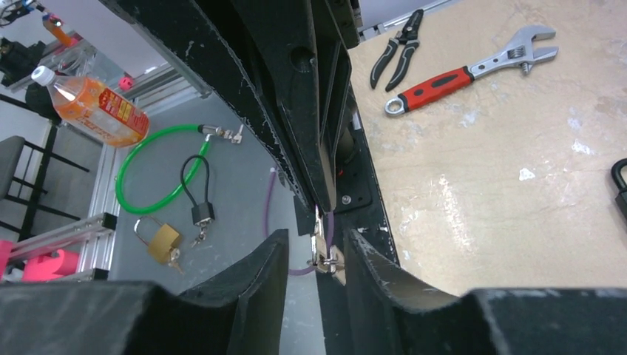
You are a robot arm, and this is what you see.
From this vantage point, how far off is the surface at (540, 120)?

about 41.8 centimeters

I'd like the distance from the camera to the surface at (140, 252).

about 56.8 centimeters

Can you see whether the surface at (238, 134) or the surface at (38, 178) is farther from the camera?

the surface at (38, 178)

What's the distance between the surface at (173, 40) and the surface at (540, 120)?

about 46.4 centimeters

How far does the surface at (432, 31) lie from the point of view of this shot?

about 54.3 centimeters

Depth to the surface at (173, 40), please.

about 9.8 centimeters

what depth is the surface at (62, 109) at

about 57.9 centimeters

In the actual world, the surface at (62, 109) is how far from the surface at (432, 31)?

about 67.5 centimeters

